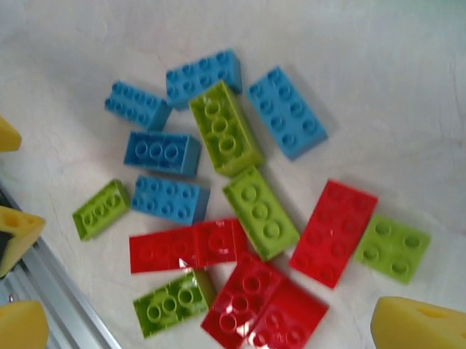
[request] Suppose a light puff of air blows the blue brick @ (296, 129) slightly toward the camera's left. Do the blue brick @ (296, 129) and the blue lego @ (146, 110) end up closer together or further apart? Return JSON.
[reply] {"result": "closer together"}
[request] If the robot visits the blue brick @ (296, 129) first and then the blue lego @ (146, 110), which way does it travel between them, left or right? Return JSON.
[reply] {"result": "left"}
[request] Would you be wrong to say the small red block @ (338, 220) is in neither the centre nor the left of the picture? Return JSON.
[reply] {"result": "no"}
